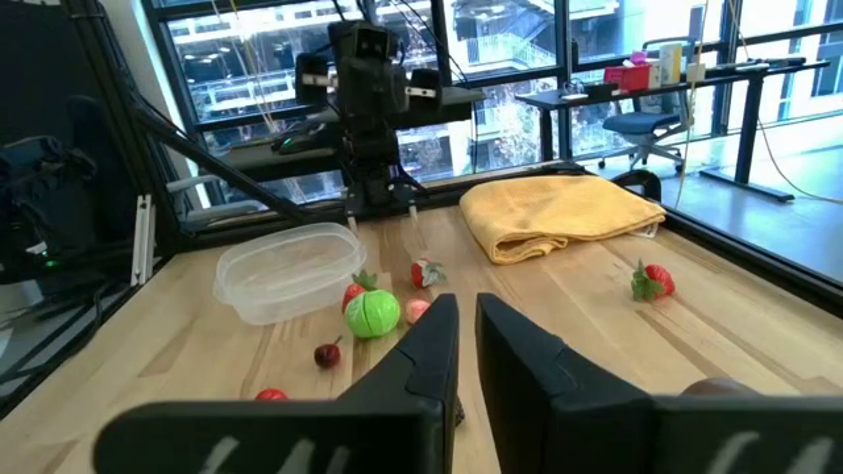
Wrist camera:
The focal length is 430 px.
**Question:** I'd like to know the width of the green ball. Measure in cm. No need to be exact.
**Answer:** approximately 5 cm

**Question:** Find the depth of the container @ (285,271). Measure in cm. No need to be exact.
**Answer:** approximately 58 cm

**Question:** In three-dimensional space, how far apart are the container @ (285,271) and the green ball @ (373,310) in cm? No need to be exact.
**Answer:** approximately 23 cm

